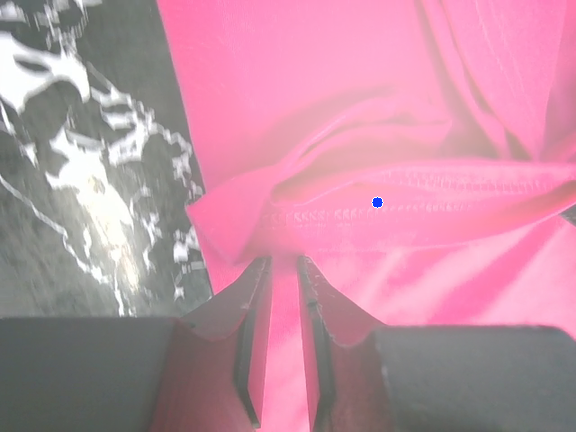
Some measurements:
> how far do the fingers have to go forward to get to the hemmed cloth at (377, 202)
11 mm
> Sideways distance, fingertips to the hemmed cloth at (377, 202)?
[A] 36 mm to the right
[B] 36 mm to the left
A
